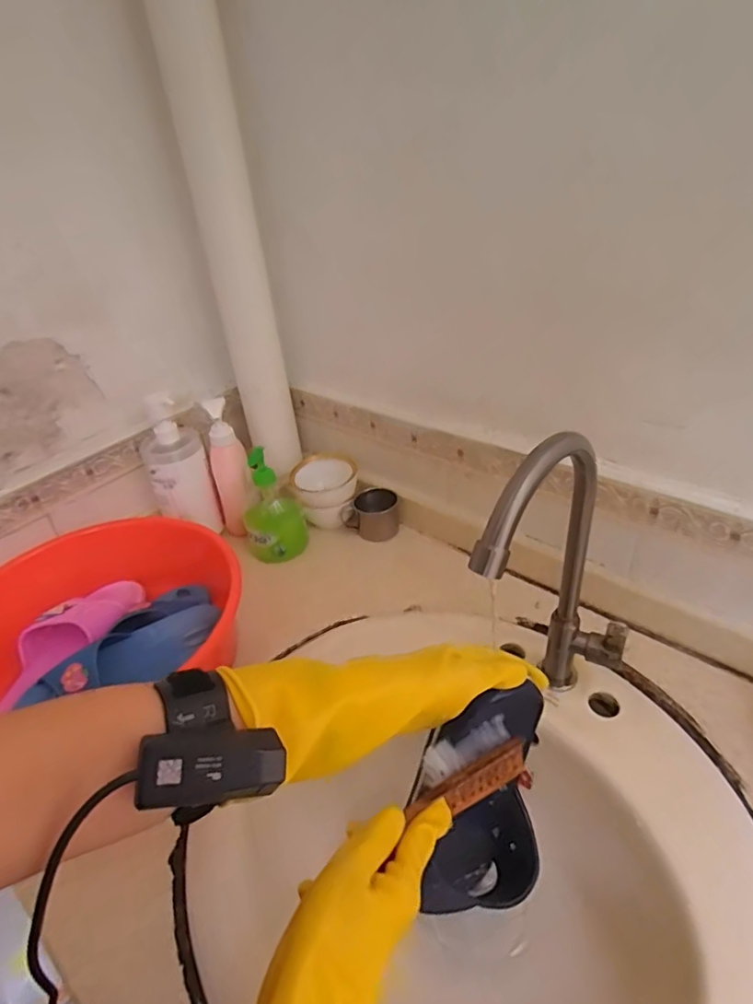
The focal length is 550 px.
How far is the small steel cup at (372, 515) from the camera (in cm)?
81.2
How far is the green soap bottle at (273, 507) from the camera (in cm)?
78.8
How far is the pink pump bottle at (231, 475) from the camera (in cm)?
78.9
